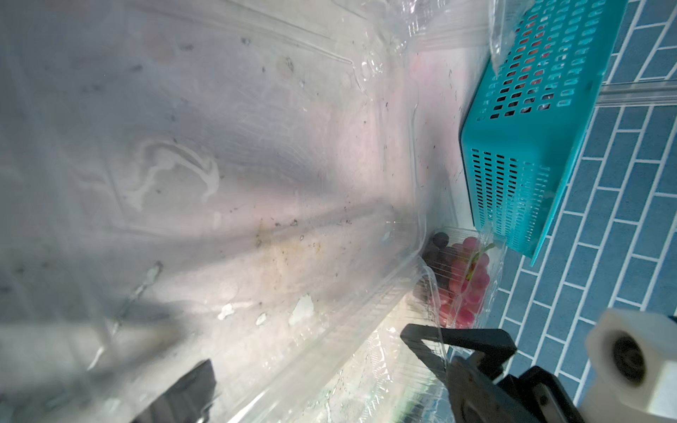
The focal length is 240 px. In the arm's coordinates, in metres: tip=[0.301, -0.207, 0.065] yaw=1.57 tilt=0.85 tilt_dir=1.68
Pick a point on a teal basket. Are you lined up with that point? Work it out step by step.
Teal basket: at (527, 119)
Spot straight below the gripper: (259, 301)
Gap right in the picture ≈ 0.261 m
Gap up in the picture ≈ 0.084 m
Picture right, in the arm's axes = (cos(yaw), sin(yaw)) = (cos(1.57), sin(1.57)) = (0.001, 1.000)
Picture up, in the arm's axes = (-sin(yaw), cos(yaw)) = (-1.000, 0.001)
Move = gap right × picture right + gap up × picture up = 0.261 × (0.001, 1.000) + 0.084 × (-1.000, 0.001) = (-0.084, 0.261) m
New position = tip + move = (0.301, -0.207) + (-0.084, 0.261) = (0.217, 0.054) m
Length of the move = √((-0.084)² + 0.261²) = 0.274 m
Lined up (within 0.02 m)? 0.274 ≥ 0.02, so no
